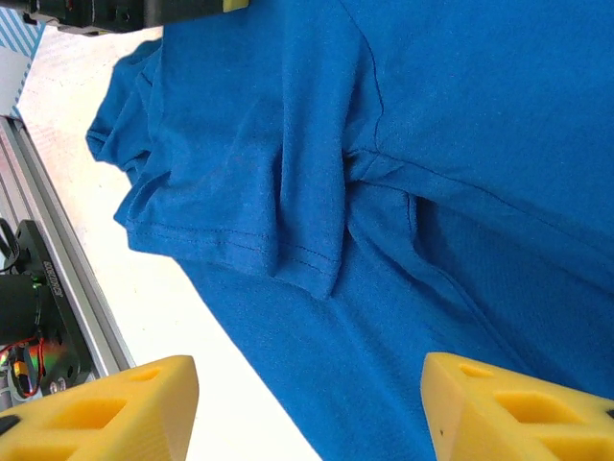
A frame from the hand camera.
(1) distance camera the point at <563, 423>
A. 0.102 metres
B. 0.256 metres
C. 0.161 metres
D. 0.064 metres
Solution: D. 0.064 metres
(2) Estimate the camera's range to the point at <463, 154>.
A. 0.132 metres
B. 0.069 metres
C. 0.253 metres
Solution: A. 0.132 metres
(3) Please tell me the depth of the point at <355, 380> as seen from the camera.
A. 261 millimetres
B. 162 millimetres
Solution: B. 162 millimetres
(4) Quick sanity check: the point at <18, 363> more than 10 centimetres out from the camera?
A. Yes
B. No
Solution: A. Yes
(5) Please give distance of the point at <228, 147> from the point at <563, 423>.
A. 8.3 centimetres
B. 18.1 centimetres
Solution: B. 18.1 centimetres
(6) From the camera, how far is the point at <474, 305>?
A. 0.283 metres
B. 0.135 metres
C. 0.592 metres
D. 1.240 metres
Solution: B. 0.135 metres
